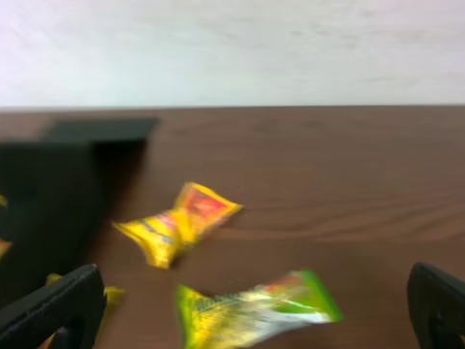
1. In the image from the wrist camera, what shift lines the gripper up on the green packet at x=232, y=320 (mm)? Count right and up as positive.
-14, -125
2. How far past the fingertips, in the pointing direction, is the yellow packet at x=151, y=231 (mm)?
172
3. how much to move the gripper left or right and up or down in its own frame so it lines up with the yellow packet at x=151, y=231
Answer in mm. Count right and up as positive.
-94, -100
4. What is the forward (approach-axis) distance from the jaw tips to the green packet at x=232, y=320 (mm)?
95
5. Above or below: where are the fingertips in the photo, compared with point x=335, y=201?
below
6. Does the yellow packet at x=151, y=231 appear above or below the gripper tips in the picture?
above
